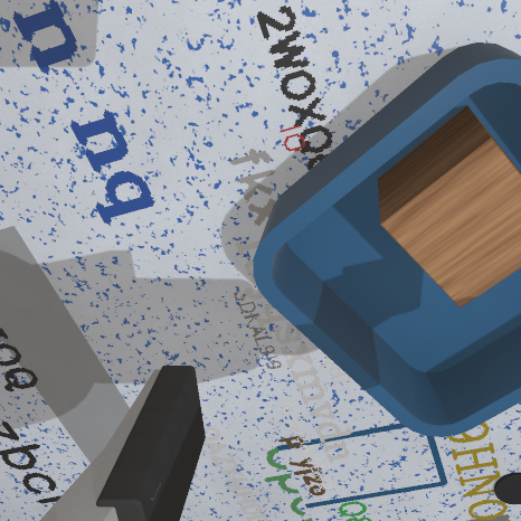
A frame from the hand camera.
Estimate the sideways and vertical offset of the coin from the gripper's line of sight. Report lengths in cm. right: 7; down: 12
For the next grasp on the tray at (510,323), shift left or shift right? right
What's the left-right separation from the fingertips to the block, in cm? right: 2
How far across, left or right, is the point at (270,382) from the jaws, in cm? left: 4
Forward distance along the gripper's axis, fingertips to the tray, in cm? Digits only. 8
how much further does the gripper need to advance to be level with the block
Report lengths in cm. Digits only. 4
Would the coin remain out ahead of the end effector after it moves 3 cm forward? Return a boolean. True
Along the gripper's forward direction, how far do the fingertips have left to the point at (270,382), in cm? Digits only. 8
